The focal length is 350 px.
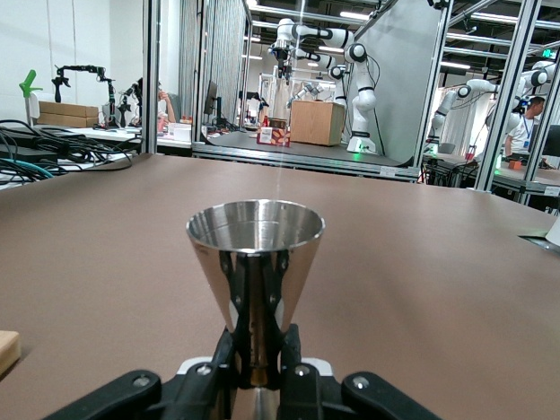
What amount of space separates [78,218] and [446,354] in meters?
0.48

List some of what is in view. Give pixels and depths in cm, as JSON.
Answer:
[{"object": "jigger", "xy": [256, 263], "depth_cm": 9.5}]

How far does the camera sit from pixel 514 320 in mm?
333

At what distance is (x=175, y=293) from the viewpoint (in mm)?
316

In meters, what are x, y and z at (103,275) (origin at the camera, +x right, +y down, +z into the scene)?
(-0.170, 0.064, 0.334)

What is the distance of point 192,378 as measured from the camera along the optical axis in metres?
0.11

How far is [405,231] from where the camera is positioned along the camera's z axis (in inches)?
23.96

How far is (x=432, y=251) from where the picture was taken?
0.51 metres

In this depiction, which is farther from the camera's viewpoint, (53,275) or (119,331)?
(53,275)

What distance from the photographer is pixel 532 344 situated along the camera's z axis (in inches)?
11.64

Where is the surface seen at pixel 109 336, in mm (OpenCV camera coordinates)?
(-122, 90, 248)

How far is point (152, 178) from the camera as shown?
825mm

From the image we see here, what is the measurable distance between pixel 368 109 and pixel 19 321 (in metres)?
2.36

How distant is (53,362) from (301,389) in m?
0.19

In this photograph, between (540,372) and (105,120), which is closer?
(540,372)

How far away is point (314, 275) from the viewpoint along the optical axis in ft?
1.27

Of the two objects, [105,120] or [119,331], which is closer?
[119,331]

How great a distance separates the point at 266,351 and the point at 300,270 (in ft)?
0.11
